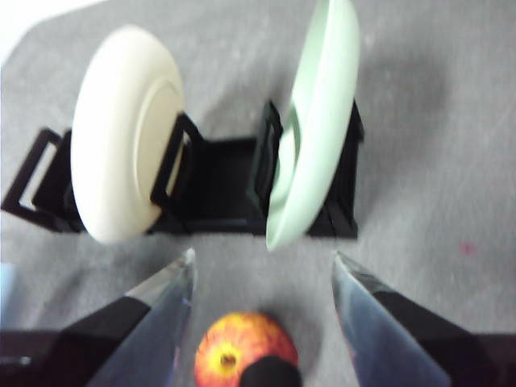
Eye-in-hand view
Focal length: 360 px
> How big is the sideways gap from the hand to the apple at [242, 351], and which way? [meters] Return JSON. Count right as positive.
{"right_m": -0.015}
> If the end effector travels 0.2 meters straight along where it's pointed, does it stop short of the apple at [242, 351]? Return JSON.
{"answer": false}
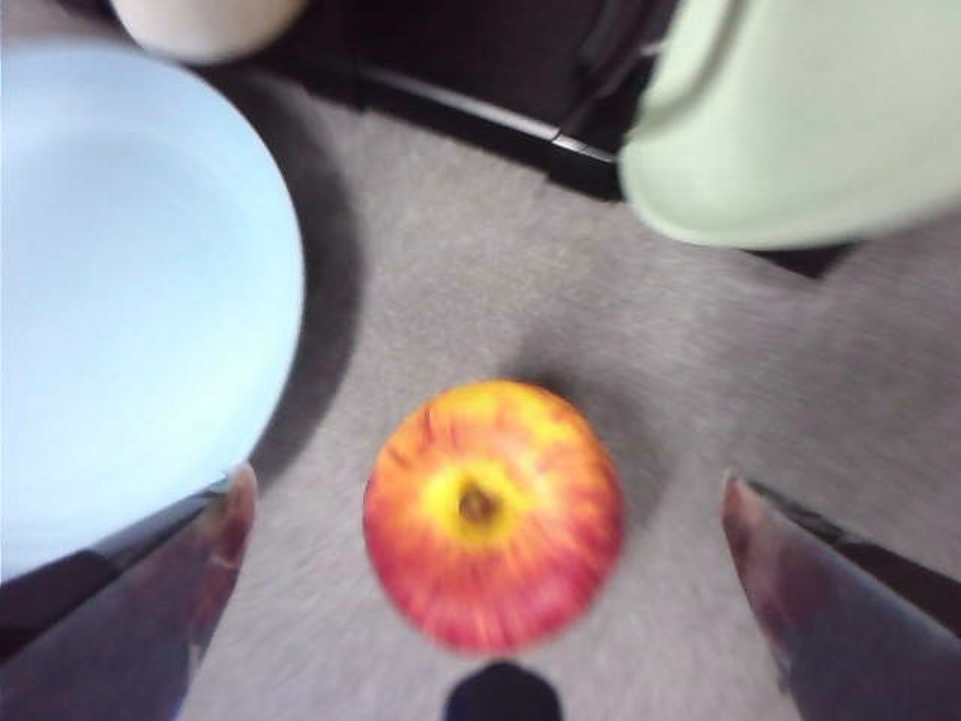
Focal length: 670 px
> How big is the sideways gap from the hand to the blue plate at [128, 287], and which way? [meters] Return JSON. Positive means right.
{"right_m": -0.131}
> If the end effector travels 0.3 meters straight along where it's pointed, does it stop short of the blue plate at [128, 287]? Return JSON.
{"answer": false}
